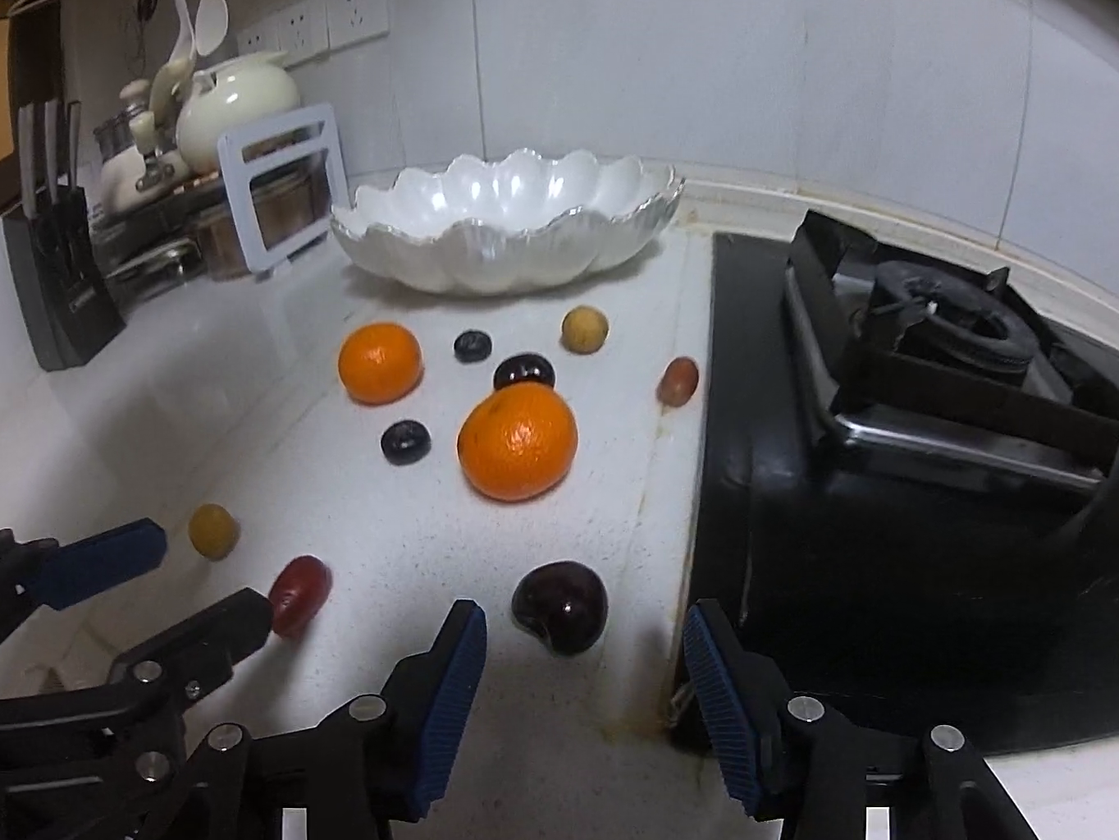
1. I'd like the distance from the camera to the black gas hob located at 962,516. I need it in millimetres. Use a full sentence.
From the lens, the black gas hob located at 962,516 is about 181 millimetres away.
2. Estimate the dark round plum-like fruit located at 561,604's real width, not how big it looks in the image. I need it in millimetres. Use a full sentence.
The span of the dark round plum-like fruit located at 561,604 from edge to edge is 28 millimetres.
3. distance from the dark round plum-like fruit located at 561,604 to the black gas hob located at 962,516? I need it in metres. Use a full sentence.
The distance separating the dark round plum-like fruit located at 561,604 and the black gas hob located at 962,516 is roughly 0.182 metres.
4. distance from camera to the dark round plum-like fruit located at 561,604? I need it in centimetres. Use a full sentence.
From the viewpoint of this photo, the dark round plum-like fruit located at 561,604 is 14.5 centimetres away.
